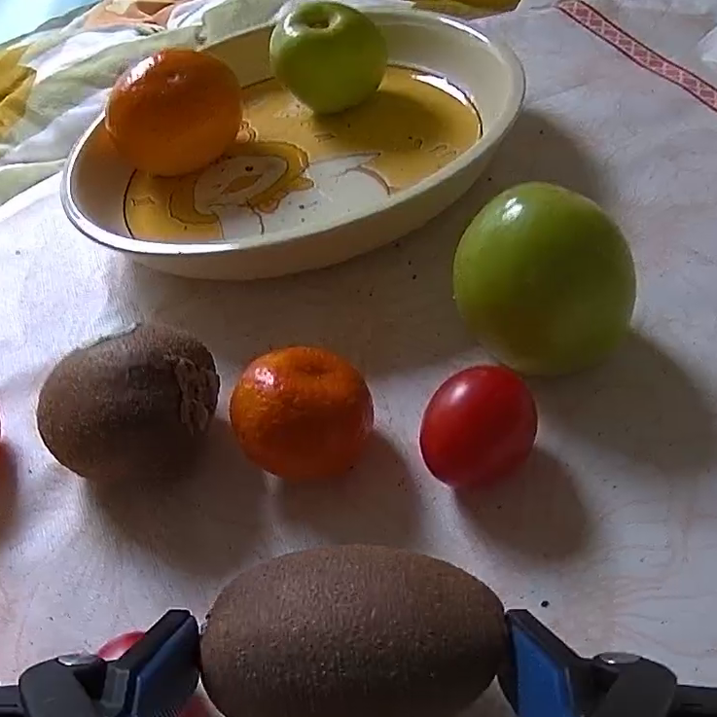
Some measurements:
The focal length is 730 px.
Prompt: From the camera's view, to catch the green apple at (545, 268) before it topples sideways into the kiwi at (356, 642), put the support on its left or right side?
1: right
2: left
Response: 2

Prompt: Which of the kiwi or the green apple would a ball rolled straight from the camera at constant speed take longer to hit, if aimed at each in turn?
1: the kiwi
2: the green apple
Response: 2

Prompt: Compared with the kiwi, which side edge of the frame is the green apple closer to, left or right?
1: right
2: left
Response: 1

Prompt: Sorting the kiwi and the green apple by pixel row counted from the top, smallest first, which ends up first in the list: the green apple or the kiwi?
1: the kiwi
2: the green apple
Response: 2

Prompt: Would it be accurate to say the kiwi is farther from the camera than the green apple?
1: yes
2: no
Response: 2

